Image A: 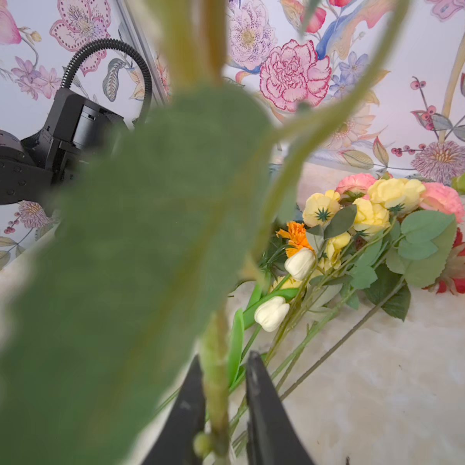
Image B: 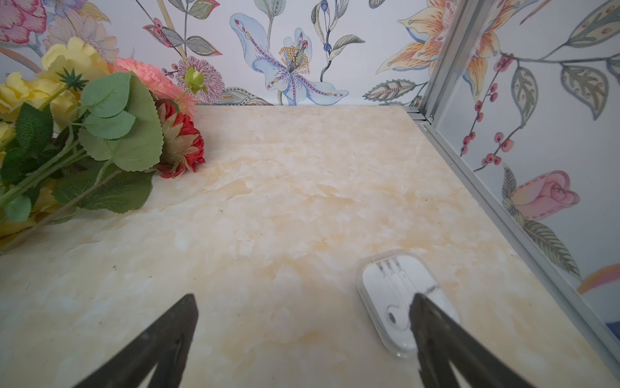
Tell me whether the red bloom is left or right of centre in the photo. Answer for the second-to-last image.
right
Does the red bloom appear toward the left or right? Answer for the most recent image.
left
